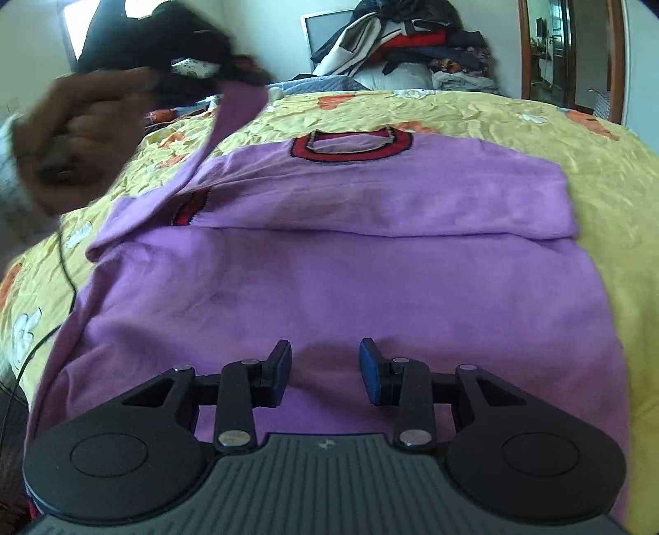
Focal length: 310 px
Along the viewing direction, how far away is the red collar @ (350, 150)?

362 millimetres

What is the depth value of the spot at (402, 365)?

93 millimetres

Under 400 millimetres from the camera, the spot at (316, 81)? Answer yes or no.

no

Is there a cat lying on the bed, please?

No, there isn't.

Work out which of the yellow bedspread @ (536, 124) and the spot at (505, 497) is closer to the camera.

the spot at (505, 497)

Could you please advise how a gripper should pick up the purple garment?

Pinch a fold of the fabric gently near an edge and lift it slowly so it doesn't snag.

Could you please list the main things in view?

Purple garment, patterned bedspread, pile of clothes, doorway, person's hand, black gripper

